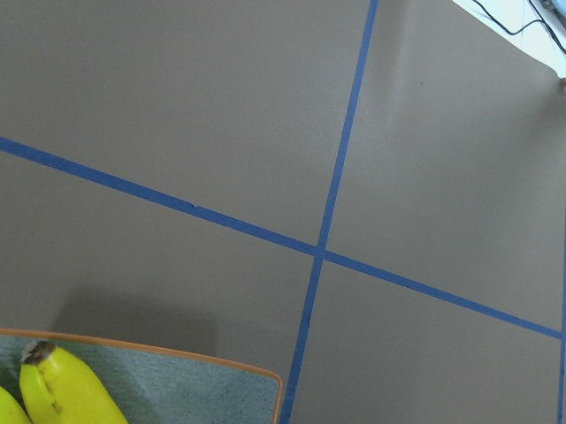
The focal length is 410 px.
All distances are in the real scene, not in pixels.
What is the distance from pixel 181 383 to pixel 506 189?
1.586ft

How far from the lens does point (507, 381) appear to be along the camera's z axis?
504 mm

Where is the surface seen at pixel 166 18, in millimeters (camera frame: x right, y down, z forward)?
(-108, -181, 379)

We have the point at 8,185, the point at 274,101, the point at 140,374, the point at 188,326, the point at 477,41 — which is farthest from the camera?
the point at 477,41

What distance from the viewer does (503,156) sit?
1.850 ft

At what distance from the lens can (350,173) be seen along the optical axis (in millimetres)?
445

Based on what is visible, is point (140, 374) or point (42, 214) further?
point (42, 214)

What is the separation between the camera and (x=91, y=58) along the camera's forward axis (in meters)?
0.34

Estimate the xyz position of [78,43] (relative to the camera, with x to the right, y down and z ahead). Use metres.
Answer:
(-0.171, -0.142, 0.342)

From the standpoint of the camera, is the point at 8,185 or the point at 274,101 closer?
the point at 8,185

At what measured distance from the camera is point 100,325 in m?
0.32

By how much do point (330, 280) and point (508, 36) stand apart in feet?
2.25

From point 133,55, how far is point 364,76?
0.25 meters

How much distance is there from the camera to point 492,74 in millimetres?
578

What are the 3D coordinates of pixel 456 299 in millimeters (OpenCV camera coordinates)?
(206, 101, 487)

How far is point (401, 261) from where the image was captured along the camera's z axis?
1.503 ft

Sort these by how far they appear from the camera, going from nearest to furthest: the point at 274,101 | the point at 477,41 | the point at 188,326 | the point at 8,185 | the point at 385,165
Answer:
1. the point at 8,185
2. the point at 188,326
3. the point at 274,101
4. the point at 385,165
5. the point at 477,41

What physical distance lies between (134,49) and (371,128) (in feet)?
0.85

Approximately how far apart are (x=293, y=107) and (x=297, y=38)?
80mm

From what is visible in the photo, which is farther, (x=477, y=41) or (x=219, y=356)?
(x=477, y=41)

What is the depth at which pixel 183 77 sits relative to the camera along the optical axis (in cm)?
37.7

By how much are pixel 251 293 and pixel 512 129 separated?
1.483ft

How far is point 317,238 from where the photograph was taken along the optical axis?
0.41m
